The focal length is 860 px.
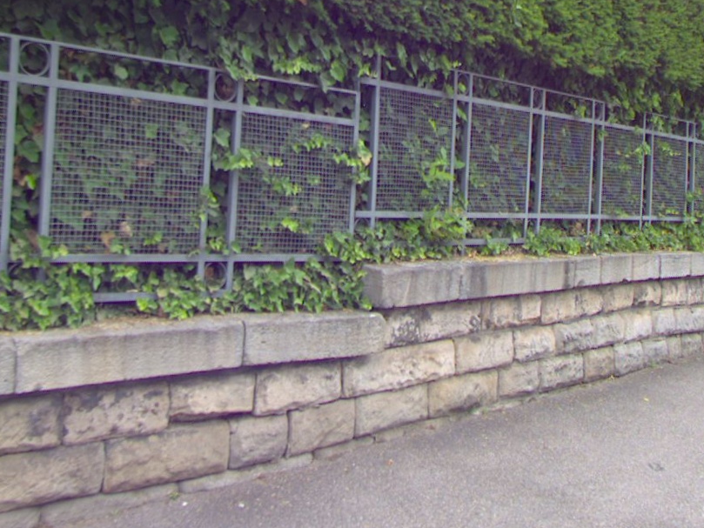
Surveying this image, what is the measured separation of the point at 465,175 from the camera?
501 centimetres

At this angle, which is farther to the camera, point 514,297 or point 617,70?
point 617,70

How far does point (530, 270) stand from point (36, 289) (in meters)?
2.97

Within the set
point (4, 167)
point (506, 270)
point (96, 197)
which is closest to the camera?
point (4, 167)

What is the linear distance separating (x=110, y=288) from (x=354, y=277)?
124 cm

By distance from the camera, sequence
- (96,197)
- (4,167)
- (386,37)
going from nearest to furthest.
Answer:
(4,167)
(96,197)
(386,37)

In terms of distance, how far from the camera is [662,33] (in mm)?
6313

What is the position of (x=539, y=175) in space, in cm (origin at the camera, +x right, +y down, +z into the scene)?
(121, -56, 565)

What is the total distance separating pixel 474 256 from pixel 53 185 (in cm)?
244

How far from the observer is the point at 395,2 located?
13.8 feet

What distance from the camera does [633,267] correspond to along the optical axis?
6154 millimetres

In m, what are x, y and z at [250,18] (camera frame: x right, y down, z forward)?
(-0.46, -1.07, 3.83)

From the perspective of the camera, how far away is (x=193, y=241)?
12.1ft

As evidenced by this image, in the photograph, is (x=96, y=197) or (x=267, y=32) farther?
(x=267, y=32)

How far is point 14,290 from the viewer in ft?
10.2

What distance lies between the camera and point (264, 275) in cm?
391

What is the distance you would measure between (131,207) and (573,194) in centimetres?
349

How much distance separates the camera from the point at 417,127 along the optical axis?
469cm

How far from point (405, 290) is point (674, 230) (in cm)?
362

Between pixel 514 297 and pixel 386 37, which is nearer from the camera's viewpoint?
pixel 386 37

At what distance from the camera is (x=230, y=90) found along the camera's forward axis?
151 inches

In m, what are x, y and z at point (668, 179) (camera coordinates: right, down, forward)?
(2.57, -0.67, 7.16)

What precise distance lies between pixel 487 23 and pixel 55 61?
2.46 metres
